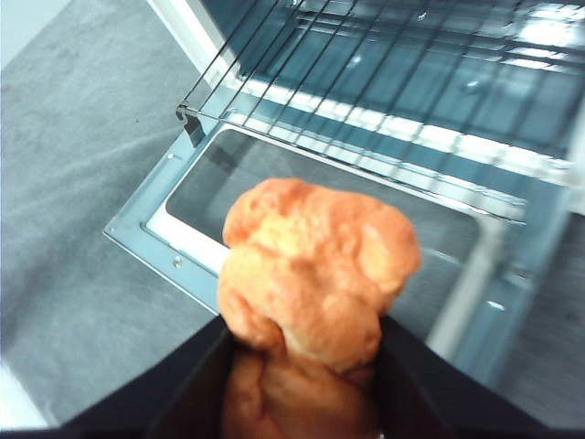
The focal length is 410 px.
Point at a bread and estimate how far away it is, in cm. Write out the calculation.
Pixel: (322, 258)
Edges: (220, 308), (388, 308)
Apparent size = 388 - 220 = 168 px
Real size ≈ 4.0 cm
Distance = focal length * real size / apparent size = 410 * 4.0 / 168 = 9.8 cm
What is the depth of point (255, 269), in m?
0.094
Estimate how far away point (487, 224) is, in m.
0.277
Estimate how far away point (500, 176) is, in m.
0.254
